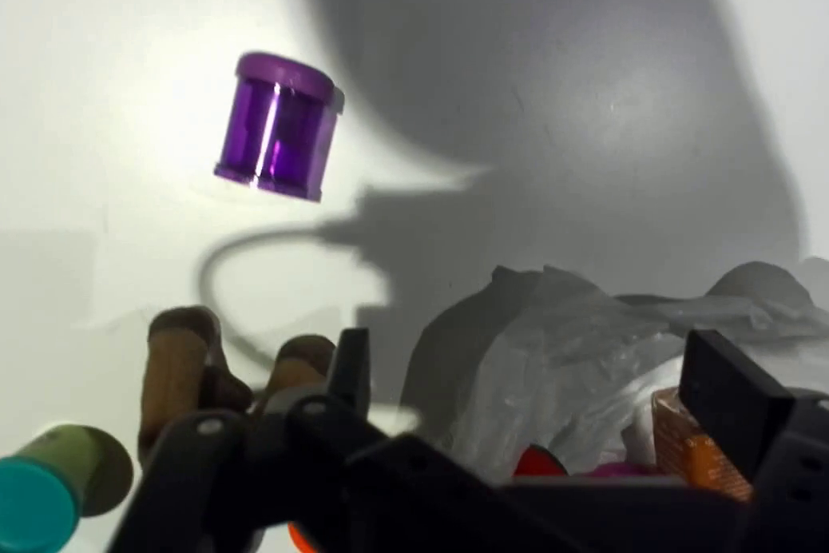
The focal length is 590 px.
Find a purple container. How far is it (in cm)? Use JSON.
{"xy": [277, 134], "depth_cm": 26.5}
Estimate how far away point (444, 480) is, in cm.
8.7
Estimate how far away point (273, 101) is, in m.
0.26
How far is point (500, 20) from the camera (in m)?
0.31
